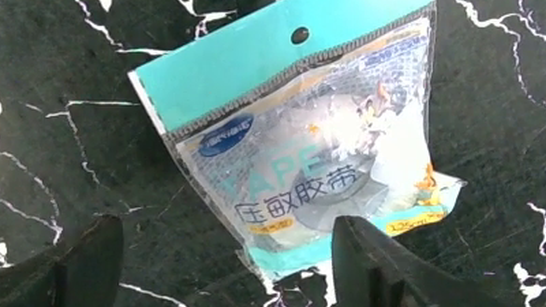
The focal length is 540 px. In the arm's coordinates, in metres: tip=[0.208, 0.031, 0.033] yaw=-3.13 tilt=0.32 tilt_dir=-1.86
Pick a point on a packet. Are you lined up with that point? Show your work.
Packet: pixel (290, 112)
Going straight down, the gripper lands at: (225, 208)
Gap right in the image ≈ 0.018 m
Gap up in the image ≈ 0.030 m
Image right, in the arm's axes = (cos(yaw), sin(yaw)) = (cos(-3.13), sin(-3.13)) = (-1.000, -0.012)
Image up, in the arm's axes = (-sin(yaw), cos(yaw)) = (0.012, -1.000)
Move = gap right × image right + gap up × image up = 0.018 × (-1.000, -0.012) + 0.030 × (0.012, -1.000) = (-0.018, -0.030) m
Goal = tip + move = (0.208, 0.031) + (-0.018, -0.030) = (0.190, 0.001) m
Length of the move = √((-0.018)² + (-0.030)²) = 0.035 m
Lined up (within 0.02 m)? 0.035 ≥ 0.02, so no
